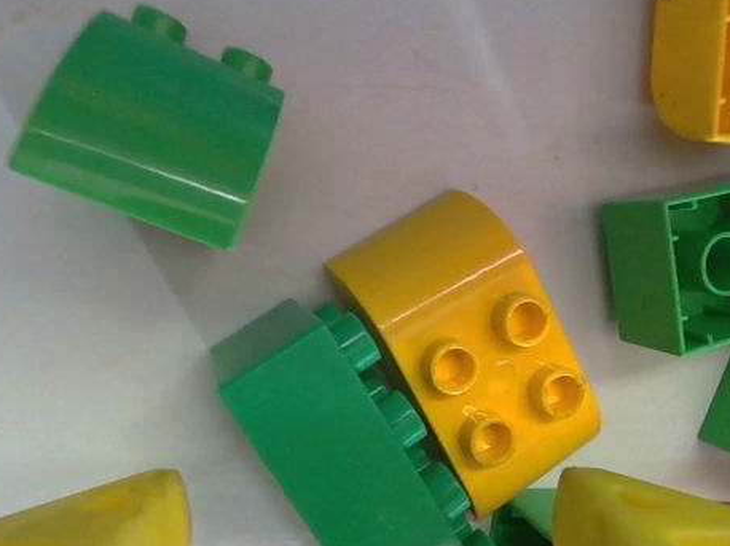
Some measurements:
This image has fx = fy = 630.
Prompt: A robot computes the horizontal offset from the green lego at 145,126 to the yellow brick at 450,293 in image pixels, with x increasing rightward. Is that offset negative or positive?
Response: positive

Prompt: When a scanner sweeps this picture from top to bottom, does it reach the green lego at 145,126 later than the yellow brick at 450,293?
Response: no

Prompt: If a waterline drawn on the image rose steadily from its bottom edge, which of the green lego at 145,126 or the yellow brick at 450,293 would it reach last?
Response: the green lego

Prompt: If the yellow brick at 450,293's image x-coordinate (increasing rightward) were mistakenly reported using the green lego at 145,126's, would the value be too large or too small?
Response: too small

